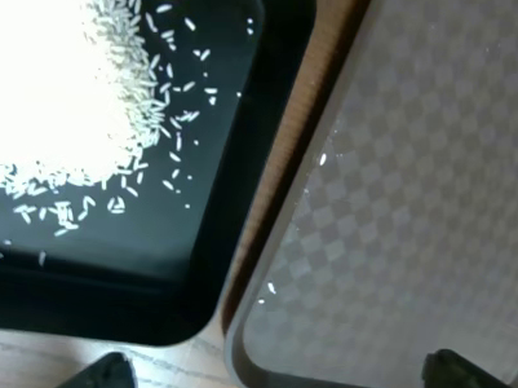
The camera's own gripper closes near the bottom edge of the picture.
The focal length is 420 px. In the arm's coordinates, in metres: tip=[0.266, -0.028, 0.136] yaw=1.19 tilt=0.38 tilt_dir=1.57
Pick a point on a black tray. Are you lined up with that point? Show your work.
Black tray: at (127, 283)
Where the gripper would land: (179, 205)
Offset right in the image ≈ -0.031 m
Offset up in the image ≈ -0.043 m
Image right, in the arm's axes = (cos(yaw), sin(yaw)) = (cos(1.19), sin(1.19)) = (0.372, 0.928)
Image up, in the arm's axes = (-sin(yaw), cos(yaw)) = (-0.928, 0.372)
Move = offset right * image right + offset up * image up = -0.031 * (0.372, 0.928) + (-0.043) * (-0.928, 0.372) = (0.028, -0.045) m
Goal = tip + move = (0.266, -0.028) + (0.028, -0.045) = (0.294, -0.073) m
Length of the move = sqrt(0.028^2 + (-0.045)^2) = 0.053 m
Lined up (within 0.02 m)? 0.053 >= 0.02, so no
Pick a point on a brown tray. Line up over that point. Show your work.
Brown tray: at (495, 148)
Where the gripper would land: (179, 205)
Offset right in the image ≈ 0.212 m
Offset up in the image ≈ 0.023 m
Image right, in the arm's axes = (cos(yaw), sin(yaw)) = (cos(1.19), sin(1.19)) = (0.372, 0.928)
Image up, in the arm's axes = (-sin(yaw), cos(yaw)) = (-0.928, 0.372)
Move = offset right * image right + offset up * image up = 0.212 * (0.372, 0.928) + 0.023 * (-0.928, 0.372) = (0.058, 0.205) m
Goal = tip + move = (0.266, -0.028) + (0.058, 0.205) = (0.324, 0.177) m
Length of the move = sqrt(0.058^2 + 0.205^2) = 0.213 m
Already lined up (within 0.02 m)? 0.213 >= 0.02, so no
